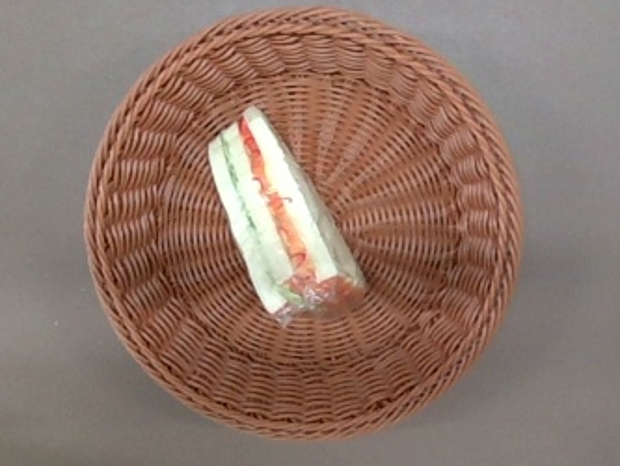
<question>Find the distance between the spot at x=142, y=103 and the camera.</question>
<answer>About 47.7 cm.</answer>
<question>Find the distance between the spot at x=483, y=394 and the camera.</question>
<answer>About 55.1 cm.</answer>
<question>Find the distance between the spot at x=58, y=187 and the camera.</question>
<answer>About 54.8 cm.</answer>
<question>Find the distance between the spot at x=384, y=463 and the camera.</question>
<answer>About 56.6 cm.</answer>
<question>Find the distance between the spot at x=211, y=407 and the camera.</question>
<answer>About 50.7 cm.</answer>
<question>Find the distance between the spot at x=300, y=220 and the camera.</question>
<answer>About 43.5 cm.</answer>
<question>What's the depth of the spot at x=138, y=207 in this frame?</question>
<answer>Approximately 51.7 cm.</answer>
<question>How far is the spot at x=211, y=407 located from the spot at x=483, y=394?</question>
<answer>21.0 cm or so.</answer>
